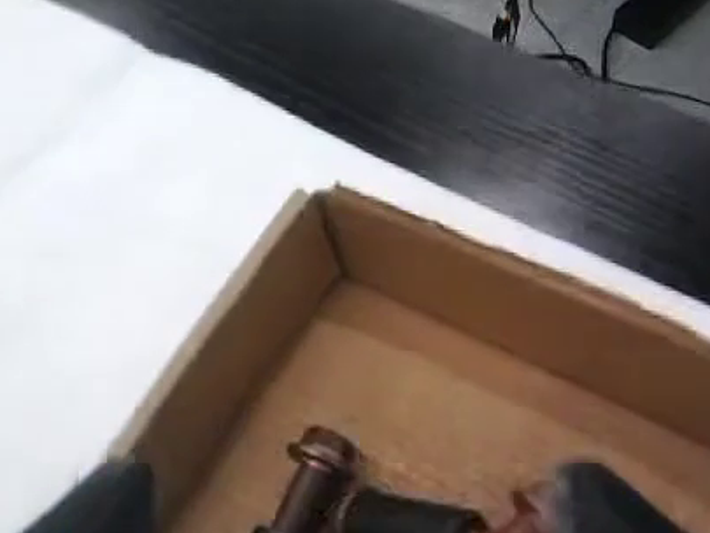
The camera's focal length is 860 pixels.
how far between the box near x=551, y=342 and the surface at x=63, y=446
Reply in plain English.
~0.145m
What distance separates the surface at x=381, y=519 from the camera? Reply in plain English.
Roughly 0.217m.
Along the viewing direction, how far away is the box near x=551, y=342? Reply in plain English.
Roughly 0.241m.
